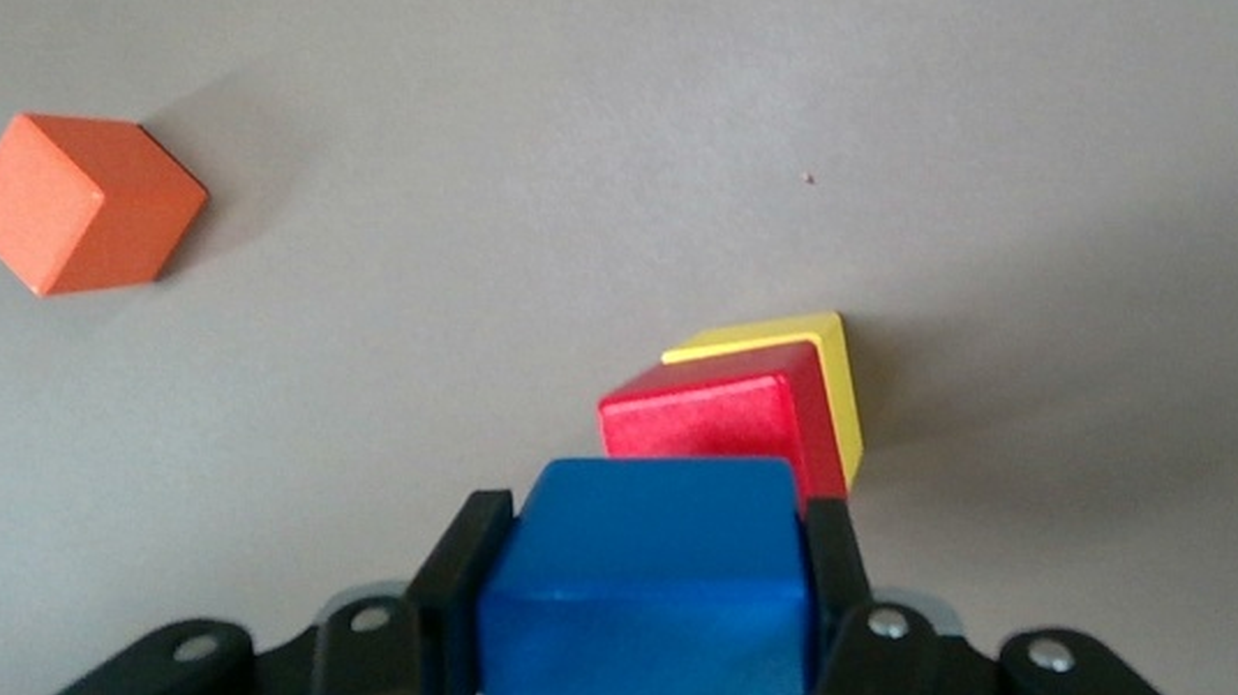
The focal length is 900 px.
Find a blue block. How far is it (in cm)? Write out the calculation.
Pixel: (647, 615)
Edge pixels: (479, 614), (809, 614)
Apparent size = 809 - 479 = 330 px
Physical size ≈ 4.7 cm
Distance from the camera = focal length × physical size / apparent size = 900 × 4.7 / 330 = 12.8 cm
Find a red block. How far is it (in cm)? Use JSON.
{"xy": [744, 402], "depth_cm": 19.9}
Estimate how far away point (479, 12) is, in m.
0.33
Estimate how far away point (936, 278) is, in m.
0.29
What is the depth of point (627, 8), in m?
0.32
